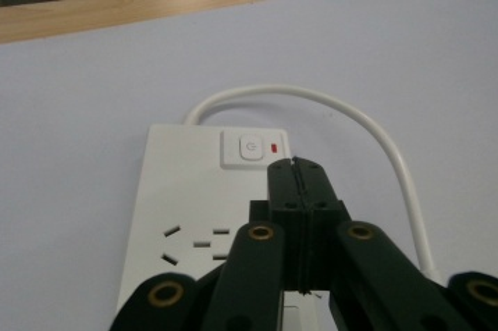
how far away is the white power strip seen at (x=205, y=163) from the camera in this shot 0.168 m
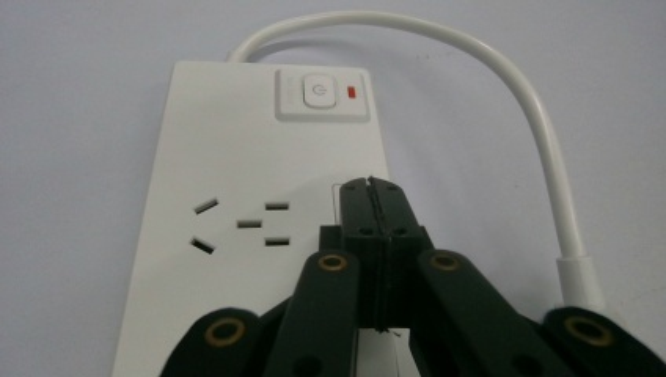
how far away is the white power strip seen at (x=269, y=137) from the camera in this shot 0.129 m
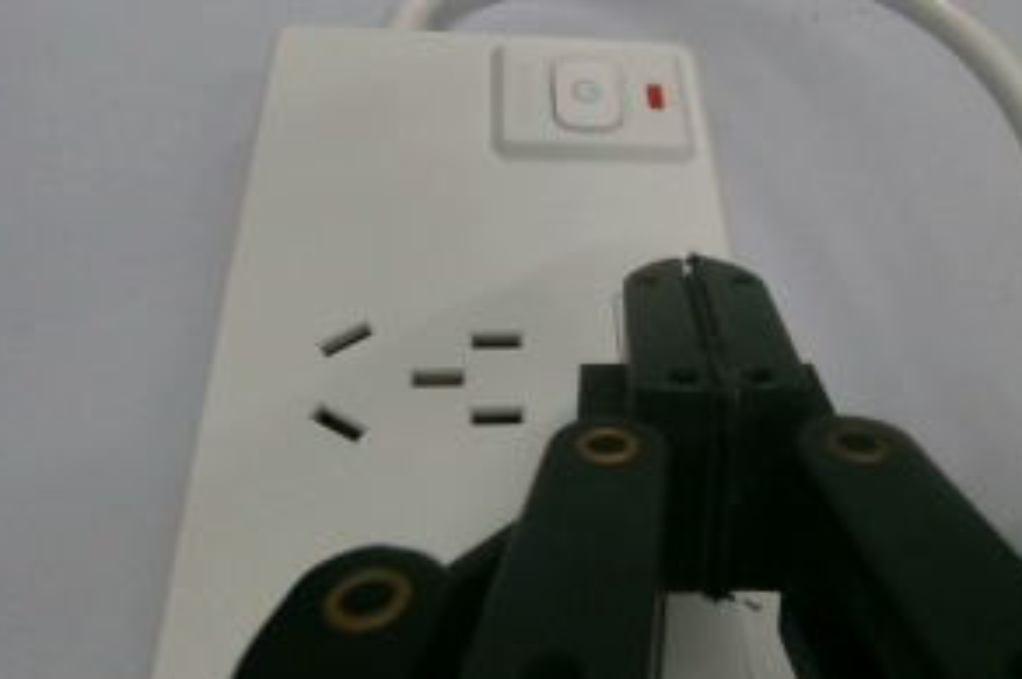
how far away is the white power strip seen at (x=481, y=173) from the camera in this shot 0.137 m
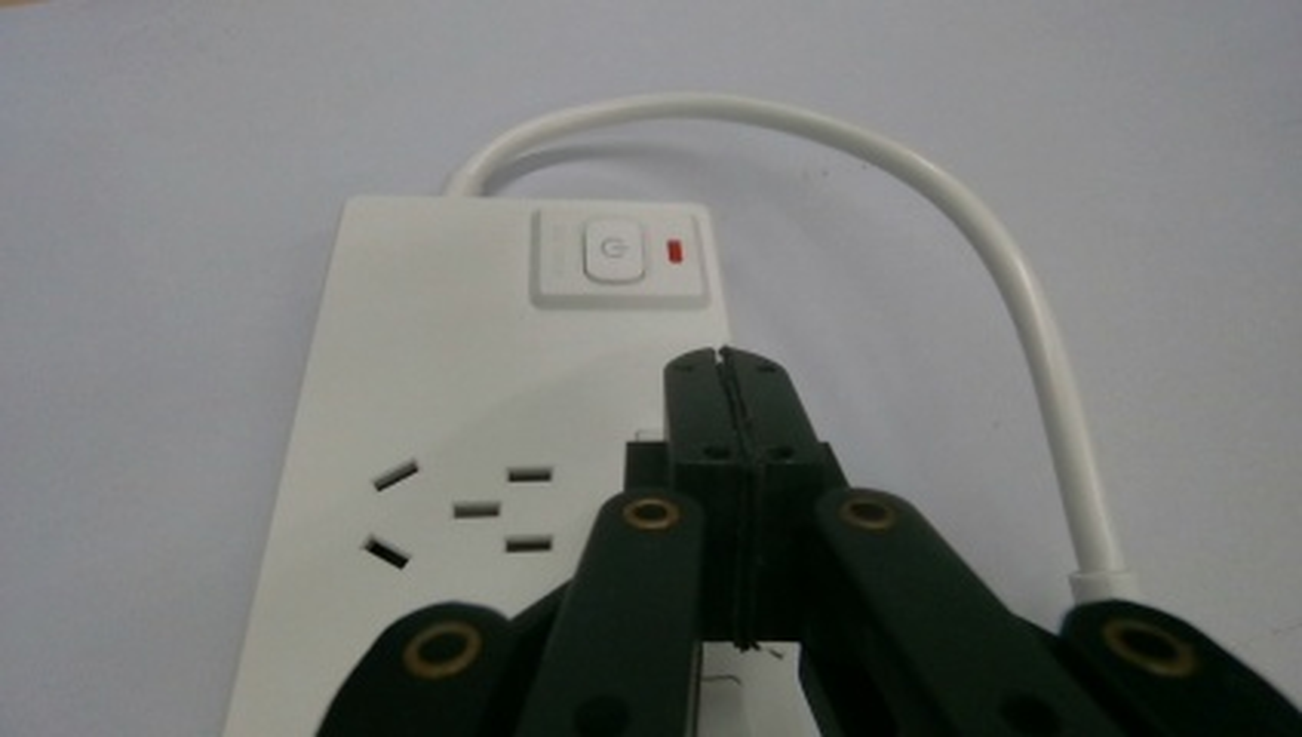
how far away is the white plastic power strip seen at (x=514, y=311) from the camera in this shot 0.137 m
